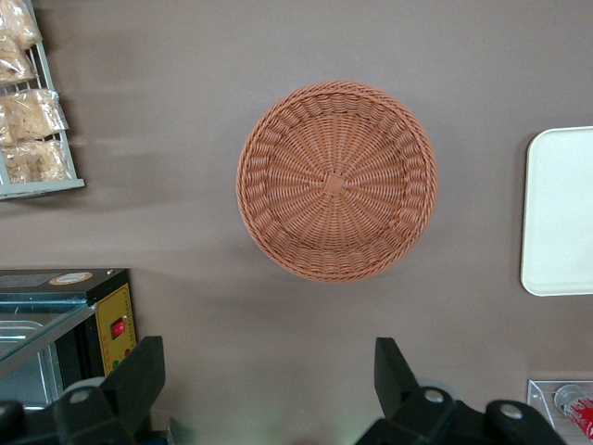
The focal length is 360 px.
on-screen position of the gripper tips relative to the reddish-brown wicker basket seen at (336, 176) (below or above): below
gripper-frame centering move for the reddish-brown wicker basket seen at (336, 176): right 7.4 cm and up 6.4 cm
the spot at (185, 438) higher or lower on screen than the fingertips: lower
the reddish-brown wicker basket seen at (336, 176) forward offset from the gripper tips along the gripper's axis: 41.6 cm
